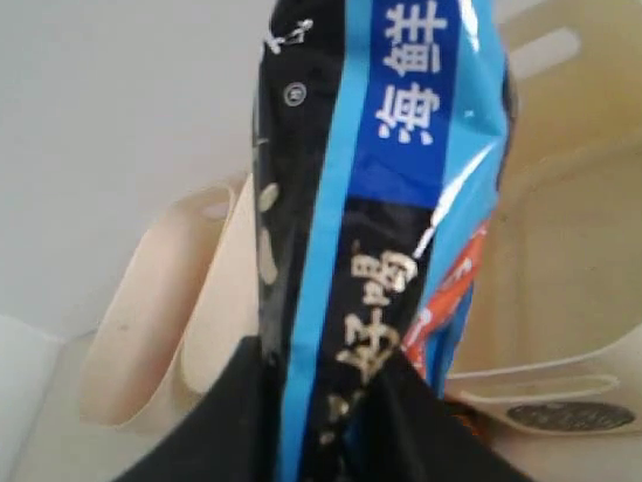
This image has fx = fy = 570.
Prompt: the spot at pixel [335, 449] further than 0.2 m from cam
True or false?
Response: false

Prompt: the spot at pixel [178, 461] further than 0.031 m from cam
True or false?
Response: true

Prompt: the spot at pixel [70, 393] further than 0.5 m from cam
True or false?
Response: true

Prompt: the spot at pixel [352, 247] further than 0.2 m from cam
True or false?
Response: false

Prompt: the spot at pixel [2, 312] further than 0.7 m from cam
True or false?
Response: true

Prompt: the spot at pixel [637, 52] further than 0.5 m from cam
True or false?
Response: false

